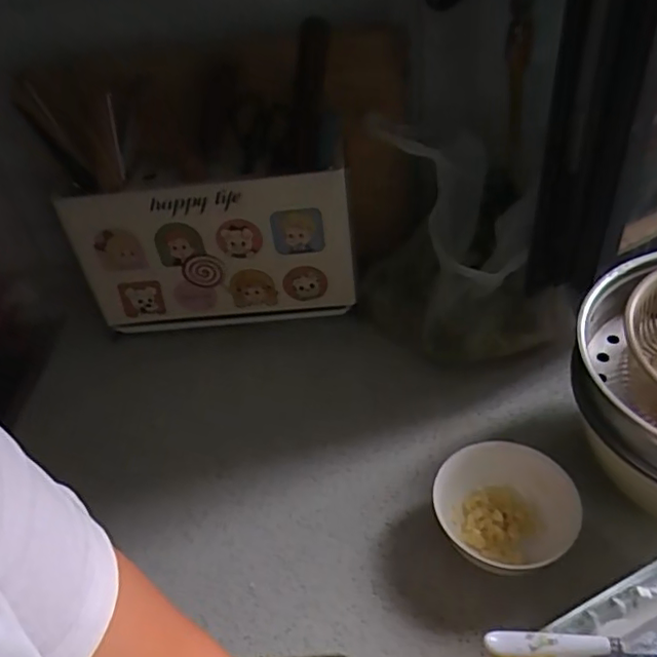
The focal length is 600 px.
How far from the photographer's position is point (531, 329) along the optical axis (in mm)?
720

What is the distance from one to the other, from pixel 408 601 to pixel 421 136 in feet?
1.711

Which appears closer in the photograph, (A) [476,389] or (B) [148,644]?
(B) [148,644]

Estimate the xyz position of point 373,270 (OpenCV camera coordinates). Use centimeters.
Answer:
(6.4, -8.3, 85.7)

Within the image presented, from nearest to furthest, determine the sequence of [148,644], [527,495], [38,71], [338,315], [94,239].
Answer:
[148,644] < [527,495] < [38,71] < [94,239] < [338,315]

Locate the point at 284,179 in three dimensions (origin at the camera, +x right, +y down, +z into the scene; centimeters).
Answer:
(-4.8, -16.5, 66.1)

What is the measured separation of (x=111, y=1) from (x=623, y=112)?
476mm

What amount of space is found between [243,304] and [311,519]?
0.307m

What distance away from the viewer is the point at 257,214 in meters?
0.688

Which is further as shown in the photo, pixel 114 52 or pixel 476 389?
pixel 476 389

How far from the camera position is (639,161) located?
1.853 feet

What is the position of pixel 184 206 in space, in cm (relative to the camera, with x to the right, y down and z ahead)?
(-16.6, -14.0, 68.7)

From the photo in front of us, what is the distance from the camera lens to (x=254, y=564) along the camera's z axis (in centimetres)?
58.4

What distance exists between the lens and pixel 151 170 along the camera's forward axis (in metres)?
0.698

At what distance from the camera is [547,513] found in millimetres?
562

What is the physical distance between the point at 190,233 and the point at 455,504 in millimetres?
425

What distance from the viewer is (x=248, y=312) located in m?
0.811

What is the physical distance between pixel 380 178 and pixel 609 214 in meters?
0.282

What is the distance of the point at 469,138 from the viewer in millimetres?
770

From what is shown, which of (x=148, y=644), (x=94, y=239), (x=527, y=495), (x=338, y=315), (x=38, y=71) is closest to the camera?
(x=148, y=644)

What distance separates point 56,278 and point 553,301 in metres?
0.711

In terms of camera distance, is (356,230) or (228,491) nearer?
(228,491)

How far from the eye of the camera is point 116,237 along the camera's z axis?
718 mm
